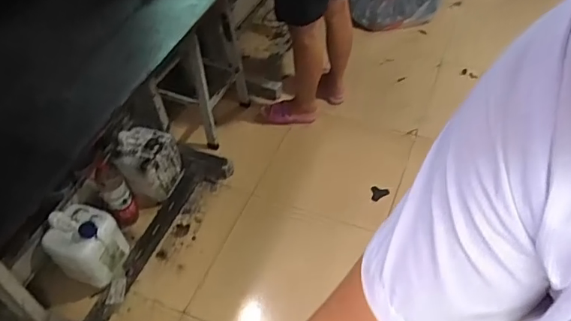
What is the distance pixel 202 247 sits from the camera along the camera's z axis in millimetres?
1723

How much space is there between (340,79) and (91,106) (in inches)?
40.76

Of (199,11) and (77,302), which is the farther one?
(77,302)

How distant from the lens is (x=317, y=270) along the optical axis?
1.553 metres

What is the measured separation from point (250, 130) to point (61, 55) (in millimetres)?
887

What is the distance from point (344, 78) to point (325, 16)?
0.343 metres

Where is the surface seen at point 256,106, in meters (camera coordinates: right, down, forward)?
(-0.122, -0.224, 2.062)

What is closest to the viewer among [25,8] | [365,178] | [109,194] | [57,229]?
[25,8]

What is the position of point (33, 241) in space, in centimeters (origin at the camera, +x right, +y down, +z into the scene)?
(-79.5, 25.4, 156.2)

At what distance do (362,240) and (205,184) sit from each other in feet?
2.073

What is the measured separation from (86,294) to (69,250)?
0.215m

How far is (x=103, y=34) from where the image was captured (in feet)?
4.059

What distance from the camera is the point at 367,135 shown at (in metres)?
1.944

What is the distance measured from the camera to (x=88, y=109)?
1.366 m

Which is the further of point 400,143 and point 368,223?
point 400,143

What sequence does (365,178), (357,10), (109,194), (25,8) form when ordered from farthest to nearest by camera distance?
1. (357,10)
2. (365,178)
3. (109,194)
4. (25,8)

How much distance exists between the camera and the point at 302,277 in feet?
5.110

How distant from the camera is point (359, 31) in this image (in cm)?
214.7

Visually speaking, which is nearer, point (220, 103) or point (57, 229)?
point (57, 229)

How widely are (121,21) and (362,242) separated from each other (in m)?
0.970

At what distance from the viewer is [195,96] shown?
1.849 metres

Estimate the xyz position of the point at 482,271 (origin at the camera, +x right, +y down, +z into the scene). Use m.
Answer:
(0.102, 0.058, 0.257)

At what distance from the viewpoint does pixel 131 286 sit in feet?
5.180
